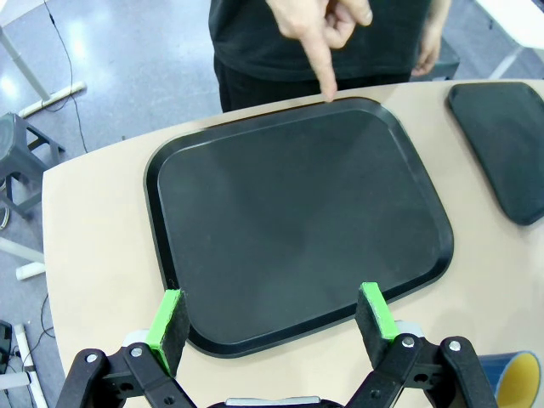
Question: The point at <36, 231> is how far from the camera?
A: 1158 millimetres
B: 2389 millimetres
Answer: A

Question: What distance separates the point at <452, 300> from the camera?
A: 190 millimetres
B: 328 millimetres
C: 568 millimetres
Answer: B

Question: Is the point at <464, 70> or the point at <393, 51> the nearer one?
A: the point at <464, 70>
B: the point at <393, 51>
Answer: B

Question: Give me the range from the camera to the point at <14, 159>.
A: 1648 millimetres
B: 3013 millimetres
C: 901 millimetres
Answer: C

